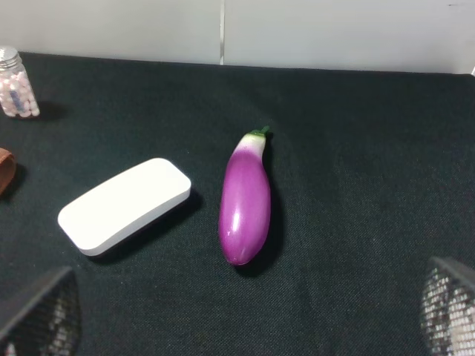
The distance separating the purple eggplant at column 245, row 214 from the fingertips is 12.2 in.
